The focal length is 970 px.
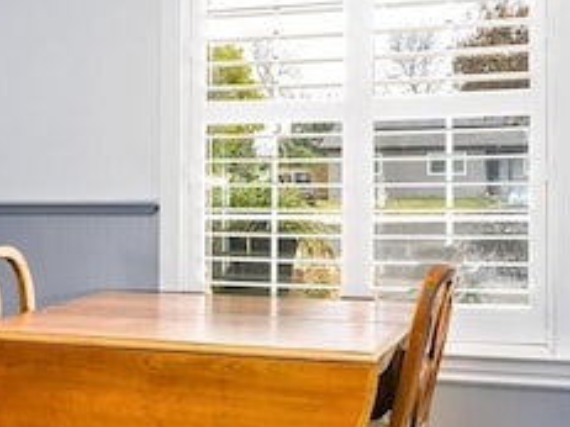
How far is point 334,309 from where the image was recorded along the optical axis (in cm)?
247

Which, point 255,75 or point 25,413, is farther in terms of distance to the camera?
point 255,75

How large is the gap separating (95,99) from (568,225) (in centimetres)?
150

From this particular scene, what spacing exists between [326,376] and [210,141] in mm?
1392

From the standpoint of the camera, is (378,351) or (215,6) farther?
(215,6)

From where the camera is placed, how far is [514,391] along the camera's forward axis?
2.79 meters

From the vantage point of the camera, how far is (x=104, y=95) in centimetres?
312

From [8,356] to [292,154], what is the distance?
124 centimetres

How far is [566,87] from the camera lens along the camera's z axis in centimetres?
274

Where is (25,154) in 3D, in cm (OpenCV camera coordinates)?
(-87, -20, 319)

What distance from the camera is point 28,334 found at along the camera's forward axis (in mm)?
2003

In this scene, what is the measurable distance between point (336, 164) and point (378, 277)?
362 millimetres

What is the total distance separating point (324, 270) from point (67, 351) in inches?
44.2

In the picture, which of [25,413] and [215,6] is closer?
[25,413]

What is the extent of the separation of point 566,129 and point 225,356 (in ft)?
4.37

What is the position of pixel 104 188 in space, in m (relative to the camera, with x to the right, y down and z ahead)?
(-0.59, -0.08, 3.12)

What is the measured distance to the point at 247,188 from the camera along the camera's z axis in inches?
119

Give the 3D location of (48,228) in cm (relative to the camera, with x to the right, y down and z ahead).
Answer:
(-79, 5, 317)

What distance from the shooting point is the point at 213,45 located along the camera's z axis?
10.1 feet

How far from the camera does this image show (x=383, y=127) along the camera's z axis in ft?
9.52

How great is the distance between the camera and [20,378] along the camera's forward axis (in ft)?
6.61
